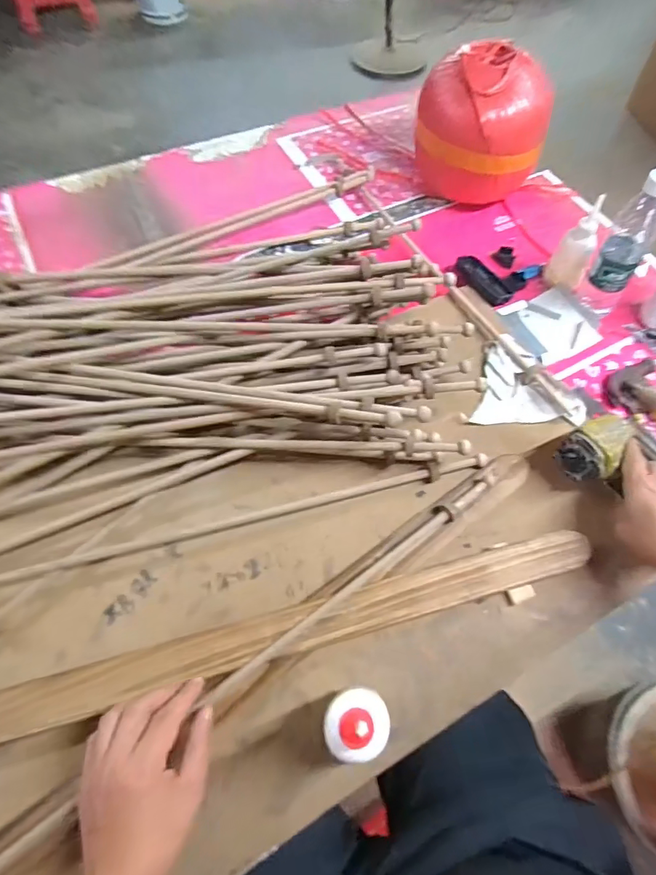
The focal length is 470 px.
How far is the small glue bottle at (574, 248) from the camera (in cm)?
75.1
